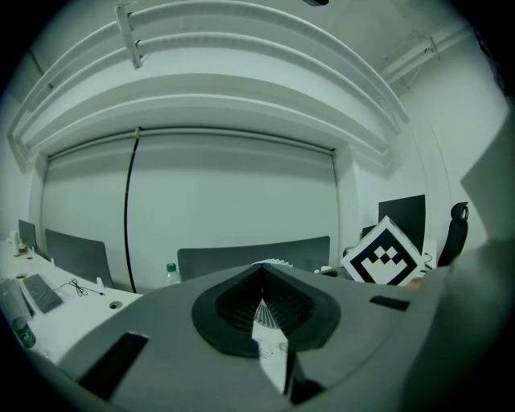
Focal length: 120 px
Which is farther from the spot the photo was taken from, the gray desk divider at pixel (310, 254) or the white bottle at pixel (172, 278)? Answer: The gray desk divider.
